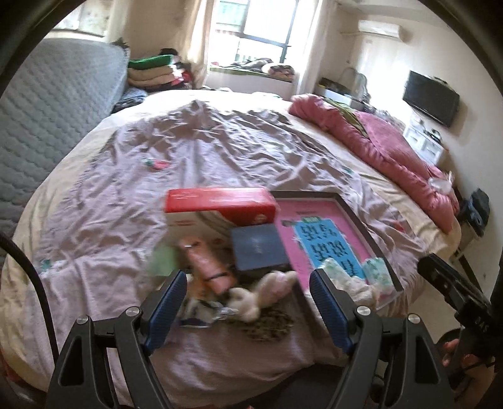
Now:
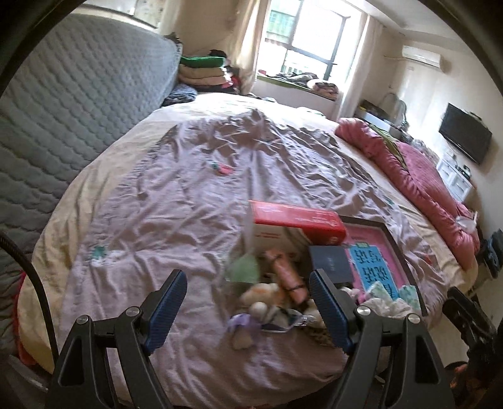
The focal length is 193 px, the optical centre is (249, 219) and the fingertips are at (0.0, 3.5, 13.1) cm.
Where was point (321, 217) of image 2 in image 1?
[245, 195]
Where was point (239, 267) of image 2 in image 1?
[155, 261]
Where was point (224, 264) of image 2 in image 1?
[148, 260]
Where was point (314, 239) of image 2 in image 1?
[236, 221]
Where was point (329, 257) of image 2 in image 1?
[255, 238]
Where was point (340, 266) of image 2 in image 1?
[269, 247]
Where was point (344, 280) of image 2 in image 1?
[274, 262]
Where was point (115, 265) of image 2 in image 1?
[58, 274]
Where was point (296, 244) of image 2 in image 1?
[217, 228]
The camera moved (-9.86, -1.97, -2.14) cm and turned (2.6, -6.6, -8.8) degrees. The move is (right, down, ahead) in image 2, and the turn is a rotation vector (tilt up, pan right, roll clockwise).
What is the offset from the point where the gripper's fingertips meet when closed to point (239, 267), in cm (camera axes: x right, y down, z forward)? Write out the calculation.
Match in image 1: (155, 261)
Lens distortion: too large to triangulate
Depth by eye ≈ 28.4 cm
Right of the camera = (x - centre x) · depth / focal length = (239 - 249) · 28.4 / 193 = -1.5 cm
Down from the camera = (y - centre y) · depth / focal length = (267 - 219) · 28.4 / 193 = 7.1 cm
From the fingertips = (right, down, depth) - fingertips = (-1.5, 7.1, 28.4) - (0.0, 3.5, 13.1) = (-1.5, 3.6, 15.3) cm
Between the fingers? no
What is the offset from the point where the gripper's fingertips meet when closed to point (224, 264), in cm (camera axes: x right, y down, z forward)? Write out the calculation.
Match in image 1: (148, 260)
Lens distortion: too large to triangulate
Depth by eye ≈ 31.2 cm
Right of the camera = (x - centre x) · depth / focal length = (224 - 249) · 31.2 / 193 = -4.0 cm
Down from the camera = (y - centre y) · depth / focal length = (264 - 219) · 31.2 / 193 = 7.3 cm
From the fingertips = (right, down, depth) - fingertips = (-4.0, 7.3, 31.2) - (0.0, 3.5, 13.1) = (-4.0, 3.8, 18.1) cm
Between the fingers? no
